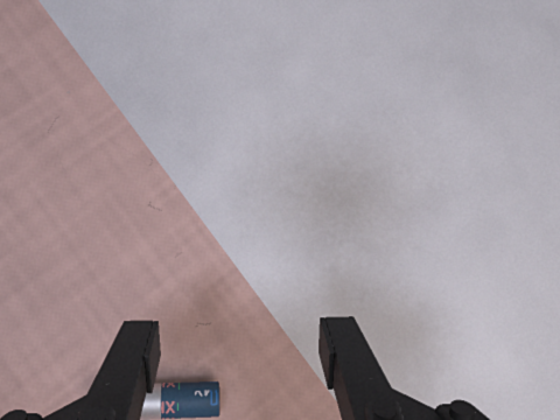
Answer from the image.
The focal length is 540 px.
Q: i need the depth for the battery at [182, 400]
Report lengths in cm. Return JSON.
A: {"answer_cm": 21.6}
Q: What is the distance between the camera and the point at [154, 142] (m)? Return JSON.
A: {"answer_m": 0.245}
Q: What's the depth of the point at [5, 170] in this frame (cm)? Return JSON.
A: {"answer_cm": 23.2}
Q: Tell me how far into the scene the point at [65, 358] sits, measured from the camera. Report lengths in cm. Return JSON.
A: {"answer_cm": 22.5}
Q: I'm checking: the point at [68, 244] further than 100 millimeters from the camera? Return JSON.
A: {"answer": true}
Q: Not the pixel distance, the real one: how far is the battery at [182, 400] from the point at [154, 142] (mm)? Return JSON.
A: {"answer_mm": 114}
